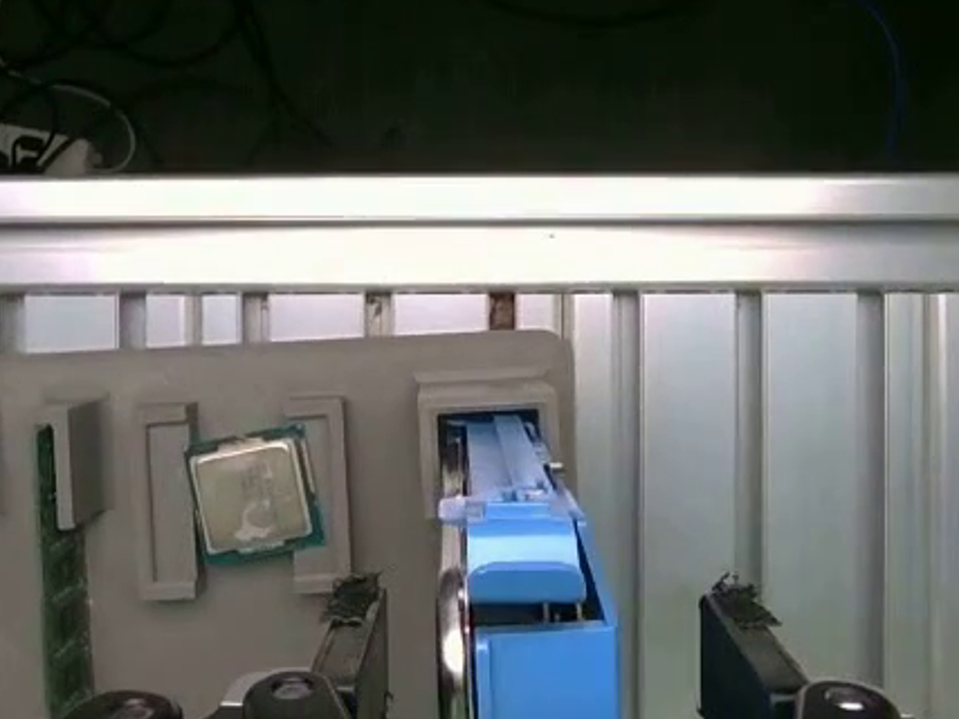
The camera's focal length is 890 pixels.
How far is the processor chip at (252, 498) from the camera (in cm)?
26.3
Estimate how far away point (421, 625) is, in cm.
27.5
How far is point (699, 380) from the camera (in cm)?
28.4
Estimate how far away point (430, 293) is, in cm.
28.4
